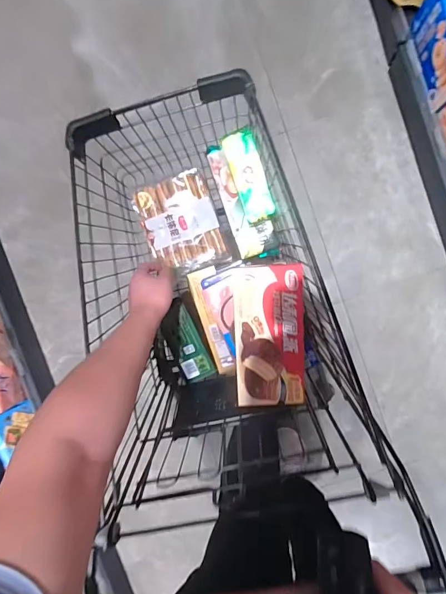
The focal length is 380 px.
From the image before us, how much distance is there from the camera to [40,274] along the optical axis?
126.6 centimetres

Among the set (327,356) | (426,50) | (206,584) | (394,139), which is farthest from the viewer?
(394,139)

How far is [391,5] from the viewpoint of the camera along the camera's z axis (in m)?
1.081

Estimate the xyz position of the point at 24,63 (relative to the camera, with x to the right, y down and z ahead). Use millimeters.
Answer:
(-656, -765, 1272)

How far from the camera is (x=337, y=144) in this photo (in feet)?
4.136

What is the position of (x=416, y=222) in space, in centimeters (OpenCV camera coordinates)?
(61.9, -23.4, 123.7)

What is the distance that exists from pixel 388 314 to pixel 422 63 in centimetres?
70.9

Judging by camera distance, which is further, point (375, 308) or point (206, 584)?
point (375, 308)

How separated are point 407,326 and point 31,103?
1.462 m

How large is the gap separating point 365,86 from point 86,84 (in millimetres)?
903

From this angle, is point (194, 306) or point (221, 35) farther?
point (221, 35)

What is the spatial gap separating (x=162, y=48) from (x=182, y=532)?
1703 mm

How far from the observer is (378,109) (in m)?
1.235

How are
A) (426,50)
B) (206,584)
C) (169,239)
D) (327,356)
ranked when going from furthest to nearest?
(426,50), (169,239), (327,356), (206,584)

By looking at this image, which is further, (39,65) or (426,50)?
(39,65)

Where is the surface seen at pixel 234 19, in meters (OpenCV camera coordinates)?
(0.033, -0.883, 1.258)

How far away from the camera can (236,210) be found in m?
0.789

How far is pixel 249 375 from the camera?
646mm

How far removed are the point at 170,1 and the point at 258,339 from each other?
123.7 centimetres

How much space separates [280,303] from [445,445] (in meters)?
1.025

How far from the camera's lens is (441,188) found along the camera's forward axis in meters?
1.147

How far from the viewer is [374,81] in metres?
1.239

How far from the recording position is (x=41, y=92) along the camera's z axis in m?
1.293
